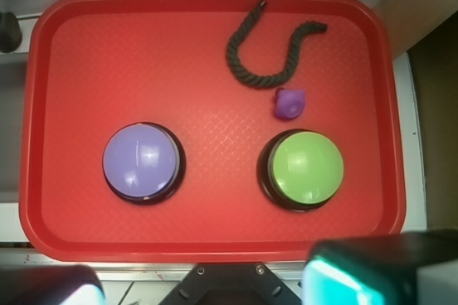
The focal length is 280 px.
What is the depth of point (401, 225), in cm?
29.1
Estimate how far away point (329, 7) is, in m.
0.308
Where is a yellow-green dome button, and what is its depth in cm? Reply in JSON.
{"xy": [305, 168], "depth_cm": 26.5}
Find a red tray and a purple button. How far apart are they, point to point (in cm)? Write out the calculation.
Red tray: at (203, 56), depth ≈ 30.7 cm
Purple button: at (142, 161), depth ≈ 26.8 cm
Difference across the image ≈ 13.6 cm
Depth difference = 30.7 − 26.8 = 3.9 cm
Straight-line distance = √(difference across the image² + depth difference²) = √(13.6² + 3.9²) = 14.1 cm
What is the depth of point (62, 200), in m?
0.291
